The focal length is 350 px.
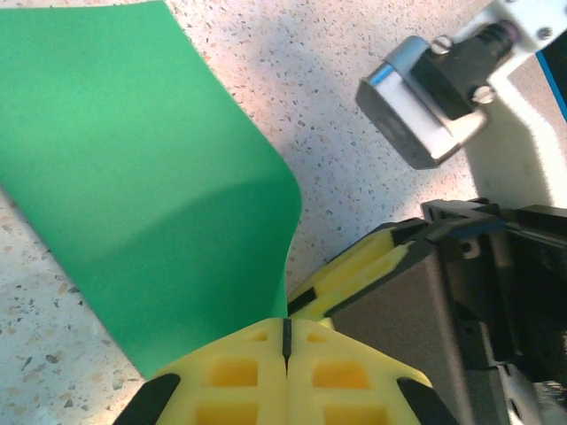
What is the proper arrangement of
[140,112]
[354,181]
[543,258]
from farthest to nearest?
1. [354,181]
2. [140,112]
3. [543,258]

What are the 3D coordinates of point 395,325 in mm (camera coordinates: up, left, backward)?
(-33, -33, -101)

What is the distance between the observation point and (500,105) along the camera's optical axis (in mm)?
106

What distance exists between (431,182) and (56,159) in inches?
9.06

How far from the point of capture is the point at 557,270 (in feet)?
0.286

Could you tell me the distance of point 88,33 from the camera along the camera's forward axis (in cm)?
13.7

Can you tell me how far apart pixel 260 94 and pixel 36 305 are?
0.134m

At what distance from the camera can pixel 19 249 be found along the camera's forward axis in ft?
0.357

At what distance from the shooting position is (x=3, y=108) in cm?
11.5

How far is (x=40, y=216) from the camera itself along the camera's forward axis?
114 mm

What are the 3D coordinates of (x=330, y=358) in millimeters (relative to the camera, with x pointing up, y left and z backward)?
(-29, -10, -69)

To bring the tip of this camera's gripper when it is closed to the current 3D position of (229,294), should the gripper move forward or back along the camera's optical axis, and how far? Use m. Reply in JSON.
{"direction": "forward", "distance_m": 0.052}

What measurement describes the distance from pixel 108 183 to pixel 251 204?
0.061m

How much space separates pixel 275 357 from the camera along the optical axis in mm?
69

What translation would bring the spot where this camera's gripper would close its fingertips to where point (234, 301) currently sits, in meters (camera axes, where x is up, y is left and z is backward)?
(-0.003, 0.022, -0.052)

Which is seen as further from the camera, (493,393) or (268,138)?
(268,138)

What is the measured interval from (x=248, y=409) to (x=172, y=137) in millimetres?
119

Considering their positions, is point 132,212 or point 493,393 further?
point 132,212

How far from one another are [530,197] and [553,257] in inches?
1.41

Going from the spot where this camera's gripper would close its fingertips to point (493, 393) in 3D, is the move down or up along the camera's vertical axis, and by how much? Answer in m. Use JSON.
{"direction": "down", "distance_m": 0.020}

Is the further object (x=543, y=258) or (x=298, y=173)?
(x=298, y=173)

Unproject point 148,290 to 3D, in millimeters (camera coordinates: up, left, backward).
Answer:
(-29, 50, -128)

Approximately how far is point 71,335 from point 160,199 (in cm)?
5.6

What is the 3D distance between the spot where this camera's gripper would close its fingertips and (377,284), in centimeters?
3.1

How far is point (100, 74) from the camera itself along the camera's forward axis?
13.6 centimetres

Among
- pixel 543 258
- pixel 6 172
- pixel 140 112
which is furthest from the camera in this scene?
pixel 140 112

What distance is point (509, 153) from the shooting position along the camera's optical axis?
11.6 centimetres
